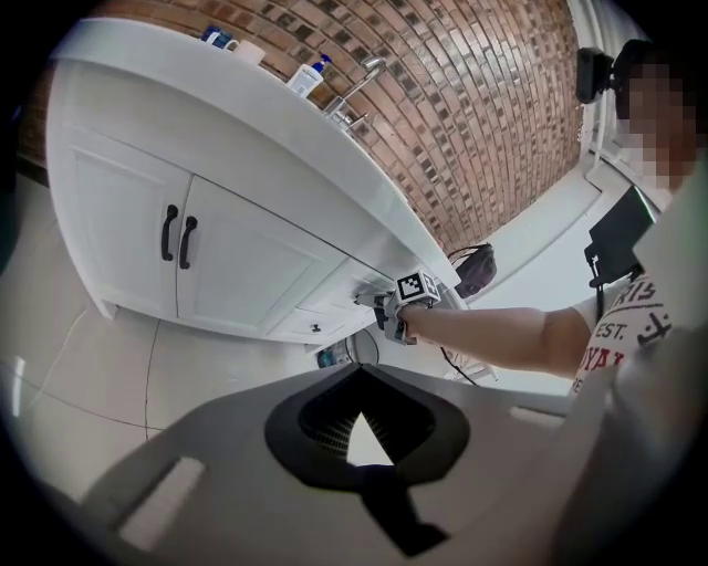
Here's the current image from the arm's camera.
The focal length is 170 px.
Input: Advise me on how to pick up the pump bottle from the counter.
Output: Grip it around the body and keep it upright, without pressing down on the pump.
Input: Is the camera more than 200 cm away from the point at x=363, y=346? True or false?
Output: false
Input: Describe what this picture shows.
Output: A fisheye view of a white cabinet with a sink tap against a brick wall, with a person reaching toward the cabinet using a hand-held gripper that carries a black-and-white marker cube.
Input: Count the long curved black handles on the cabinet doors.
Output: Two handles
